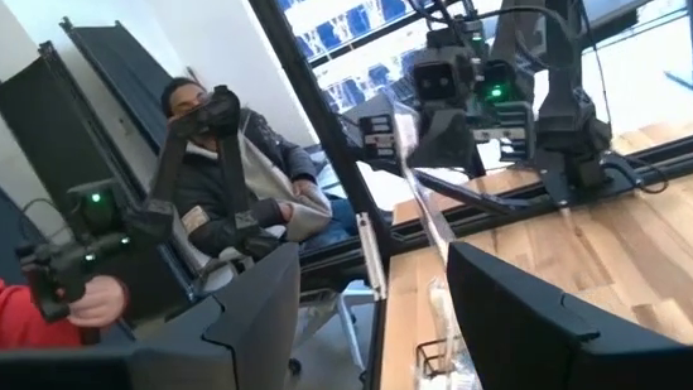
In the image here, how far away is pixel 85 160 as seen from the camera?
7.856ft

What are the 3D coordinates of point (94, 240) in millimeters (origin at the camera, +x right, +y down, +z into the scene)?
(-286, 51, 456)

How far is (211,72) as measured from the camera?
3136 mm

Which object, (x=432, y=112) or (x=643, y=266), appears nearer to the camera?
(x=432, y=112)

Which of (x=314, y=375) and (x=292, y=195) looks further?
(x=314, y=375)

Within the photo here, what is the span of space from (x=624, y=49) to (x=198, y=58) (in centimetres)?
313.6

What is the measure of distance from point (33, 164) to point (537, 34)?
2.889 m

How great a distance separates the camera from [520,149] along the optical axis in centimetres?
38.7

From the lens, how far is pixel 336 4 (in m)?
3.382

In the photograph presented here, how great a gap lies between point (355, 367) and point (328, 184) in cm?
75.1

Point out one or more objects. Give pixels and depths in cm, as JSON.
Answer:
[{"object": "seated person", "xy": [268, 149], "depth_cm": 163.7}]

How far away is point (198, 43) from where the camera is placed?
3056 mm

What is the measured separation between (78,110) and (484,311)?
2.776 metres

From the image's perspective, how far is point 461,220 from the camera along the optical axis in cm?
74.7

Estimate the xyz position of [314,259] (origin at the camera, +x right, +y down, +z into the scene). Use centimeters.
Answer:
(-6.5, 13.2, 84.5)

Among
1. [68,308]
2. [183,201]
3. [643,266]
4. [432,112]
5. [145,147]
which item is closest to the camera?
[432,112]

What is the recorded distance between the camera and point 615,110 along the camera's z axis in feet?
7.895

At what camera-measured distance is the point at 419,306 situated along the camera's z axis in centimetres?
63.5
